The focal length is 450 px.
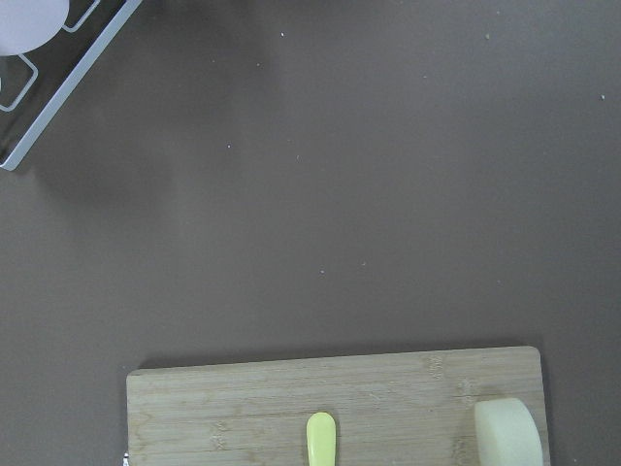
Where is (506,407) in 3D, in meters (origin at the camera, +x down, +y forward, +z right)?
(0.128, 0.334, 0.145)

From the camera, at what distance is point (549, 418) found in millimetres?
369

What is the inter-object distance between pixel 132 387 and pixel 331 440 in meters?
0.161

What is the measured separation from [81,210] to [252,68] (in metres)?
0.192

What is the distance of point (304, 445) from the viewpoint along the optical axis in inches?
13.73

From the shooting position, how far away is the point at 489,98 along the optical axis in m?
0.393

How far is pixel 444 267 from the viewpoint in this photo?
1.249 ft

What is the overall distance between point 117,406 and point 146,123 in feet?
0.782

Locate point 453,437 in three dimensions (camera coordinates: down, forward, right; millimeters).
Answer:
(158, 350, 111)

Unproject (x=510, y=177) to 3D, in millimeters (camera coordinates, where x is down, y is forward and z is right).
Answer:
(-50, 387, 172)

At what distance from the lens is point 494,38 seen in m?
0.398

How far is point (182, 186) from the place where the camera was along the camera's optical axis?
386 mm

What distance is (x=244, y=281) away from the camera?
0.379 metres

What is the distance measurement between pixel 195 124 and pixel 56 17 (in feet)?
0.410

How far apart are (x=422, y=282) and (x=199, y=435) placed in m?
0.217

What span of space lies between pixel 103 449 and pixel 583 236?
43.7 centimetres

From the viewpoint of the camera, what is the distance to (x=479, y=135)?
0.390 metres

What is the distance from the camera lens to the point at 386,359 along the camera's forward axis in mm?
357
